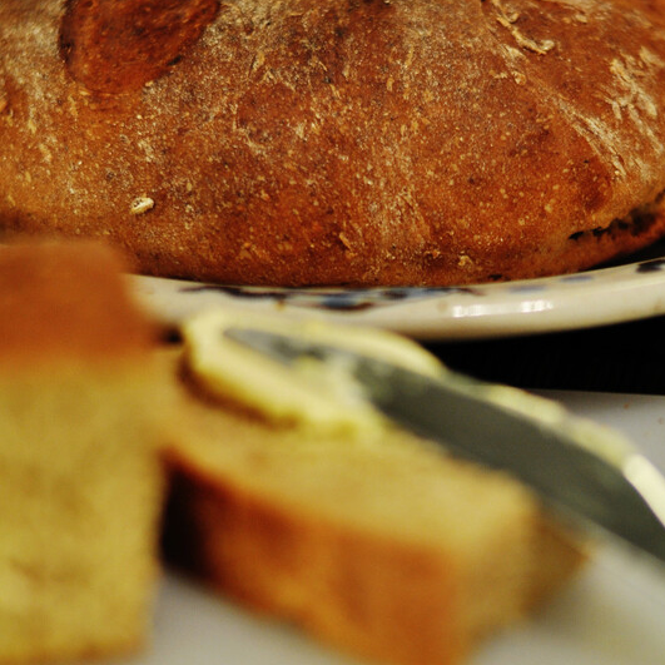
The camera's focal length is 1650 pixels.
<question>As seen in the photo, which lies farther from the camera: the smear of butter seen at (297,380) or point (630,118)?</question>
<answer>point (630,118)</answer>
<question>what's the real distance the smear of butter seen at (297,380) to point (630,118)
Use cm.</question>
<answer>16.6 centimetres</answer>
<question>How far off is point (664,581) from whoever took this picture in cm?</question>
<answer>32.0 centimetres</answer>
<question>Camera-to-point (413,380) range in cm?</question>
<answer>35.2 centimetres</answer>
<question>Depth reading at point (281,476) in cm?</question>
<answer>34.2 centimetres</answer>
<question>distance from point (413,380) to point (664,581) in cm?</question>
<answer>7.0 centimetres</answer>
